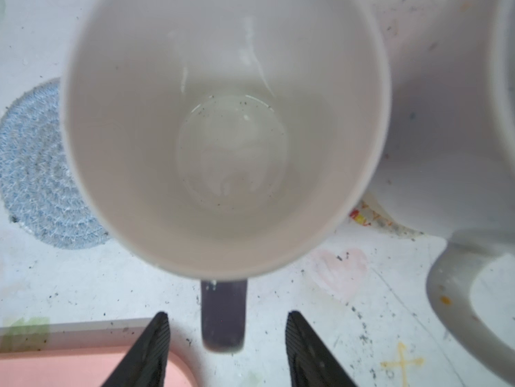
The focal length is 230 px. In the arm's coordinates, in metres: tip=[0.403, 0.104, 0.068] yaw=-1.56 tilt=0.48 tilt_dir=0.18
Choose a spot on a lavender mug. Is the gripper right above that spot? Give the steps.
Lavender mug: at (225, 116)
Spot straight below the gripper: (229, 321)
Error right in the picture ≈ -0.007 m
Error up in the picture ≈ 0.091 m
Picture right, in the arm's axes = (cos(yaw), sin(yaw)) = (cos(-1.56), sin(-1.56)) = (0.011, -1.000)
Picture up, in the arm's axes = (-sin(yaw), cos(yaw)) = (1.000, 0.011)
Move = error right * picture right + error up * picture up = -0.007 * (0.011, -1.000) + 0.091 * (1.000, 0.011) = (0.091, 0.008) m
Goal = tip + move = (0.403, 0.104) + (0.091, 0.008) = (0.494, 0.112) m
Distance to move = sqrt(0.091^2 + 0.008^2) = 0.091 m
Lined up (within 0.02 m)? 0.091 >= 0.02, so no
